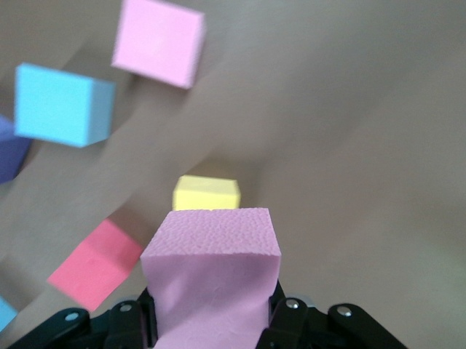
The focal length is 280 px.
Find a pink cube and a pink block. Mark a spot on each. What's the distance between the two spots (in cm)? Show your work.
Pink cube: at (103, 261), depth ≈ 28.7 cm
Pink block: at (211, 262), depth ≈ 11.9 cm
Difference in the image plane ≈ 13.5 cm
Depth difference = 28.7 - 11.9 = 16.8 cm
Distance = √(difference in the image plane² + depth difference²) = √(13.5² + 16.8²) = 21.6 cm
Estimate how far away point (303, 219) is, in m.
0.352
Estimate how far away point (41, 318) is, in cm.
36.2
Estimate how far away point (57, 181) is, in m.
0.321
